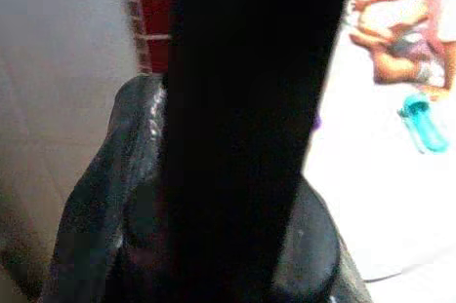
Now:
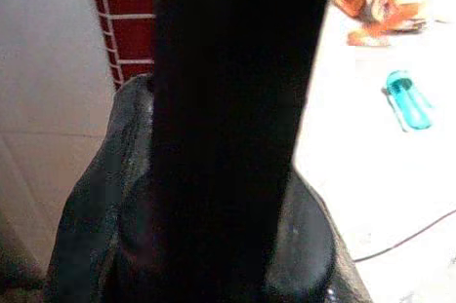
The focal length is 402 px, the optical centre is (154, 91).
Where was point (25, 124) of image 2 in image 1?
[62, 133]
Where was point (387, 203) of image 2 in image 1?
[404, 223]
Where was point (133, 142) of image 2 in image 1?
on the gripper
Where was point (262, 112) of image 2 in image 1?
on the gripper
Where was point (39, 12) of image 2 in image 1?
[82, 32]
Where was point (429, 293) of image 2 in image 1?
out of view
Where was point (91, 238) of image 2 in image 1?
on the gripper
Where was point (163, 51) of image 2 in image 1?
on the gripper
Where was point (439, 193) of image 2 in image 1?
out of view
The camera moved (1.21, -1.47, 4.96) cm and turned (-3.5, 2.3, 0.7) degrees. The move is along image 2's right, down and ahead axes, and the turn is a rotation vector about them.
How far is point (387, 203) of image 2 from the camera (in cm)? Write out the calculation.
Match in image 1: (404, 223)
Lens distortion: small
With the camera's turn undone = (404, 223) rotated by (3.5, -2.3, -0.7) degrees = (379, 191)
Parallax in y = 191 - 203 = -12 px
Pixels from centre = 191 - 91 = 100 px
Depth = (focal length * move down - pixels from centre * move ahead) / parallax = (402 * (-1.47) - 100 * 4.96) / (-12) = (-590.94 - 496) / (-12) = -1086.94 / (-12) = 90.6 cm
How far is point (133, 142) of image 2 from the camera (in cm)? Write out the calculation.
Match in image 1: it moves with the camera, so can't triangulate
Estimated depth ~ 7.3 cm
